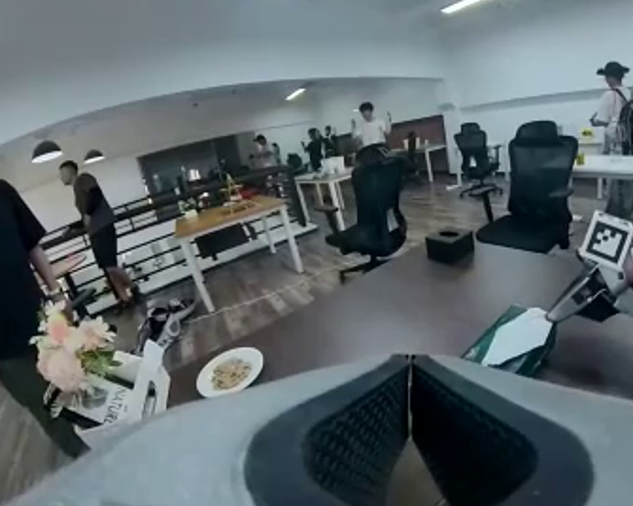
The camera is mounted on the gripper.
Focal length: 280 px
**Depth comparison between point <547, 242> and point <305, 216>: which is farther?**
That would be point <305, 216>.

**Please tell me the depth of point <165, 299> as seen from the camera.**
3.20m or so.

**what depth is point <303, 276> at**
Point <303, 276> sits about 2.79m away.

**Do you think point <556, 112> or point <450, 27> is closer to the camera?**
Point <556, 112>.

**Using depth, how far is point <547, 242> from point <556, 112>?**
My estimate is 3.57m.

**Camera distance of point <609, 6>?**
Point <609, 6> sits about 1.54m away.

